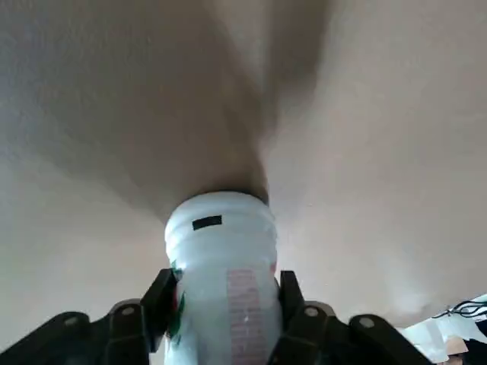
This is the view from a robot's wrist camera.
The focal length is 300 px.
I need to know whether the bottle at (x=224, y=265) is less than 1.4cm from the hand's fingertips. no
